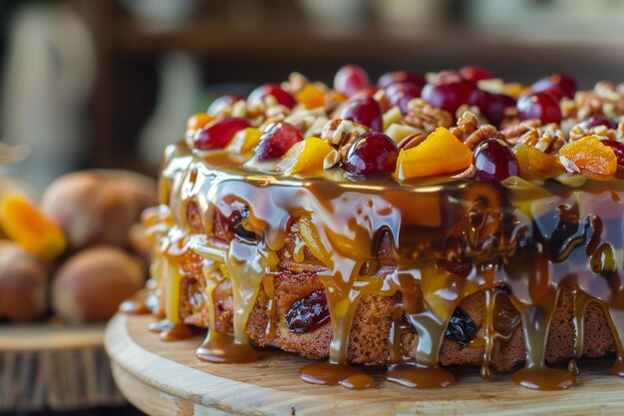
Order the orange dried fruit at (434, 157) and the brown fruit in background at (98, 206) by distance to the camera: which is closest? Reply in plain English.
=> The orange dried fruit is in front.
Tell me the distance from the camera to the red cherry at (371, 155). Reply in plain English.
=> The camera is 18.9 inches from the red cherry at (371, 155).
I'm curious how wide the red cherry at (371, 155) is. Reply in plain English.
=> Somewhere near 0.8 inches.
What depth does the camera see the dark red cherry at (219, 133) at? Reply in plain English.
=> It's roughly 21.6 inches from the lens.
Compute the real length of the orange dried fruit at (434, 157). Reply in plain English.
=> It measures roughly 1.0 inches.
